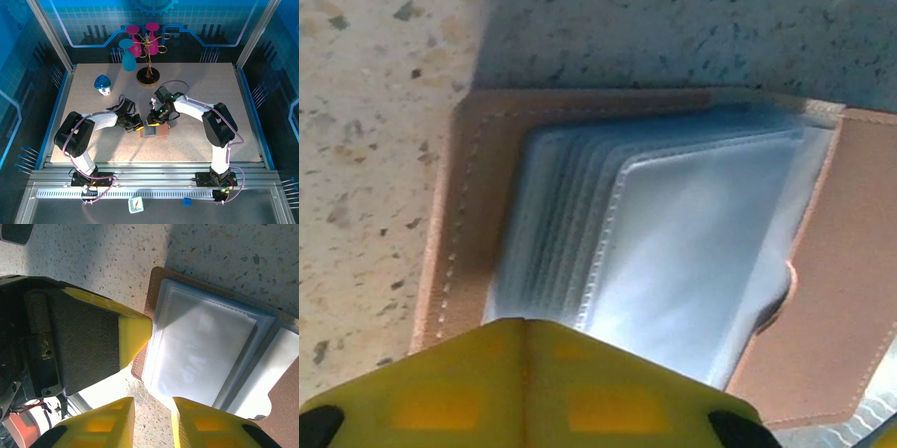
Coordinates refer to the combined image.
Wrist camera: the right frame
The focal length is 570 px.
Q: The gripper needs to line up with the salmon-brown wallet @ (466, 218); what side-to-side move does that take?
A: Left 0.9cm.
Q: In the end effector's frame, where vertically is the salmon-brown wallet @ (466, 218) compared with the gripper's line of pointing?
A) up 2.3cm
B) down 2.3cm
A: A
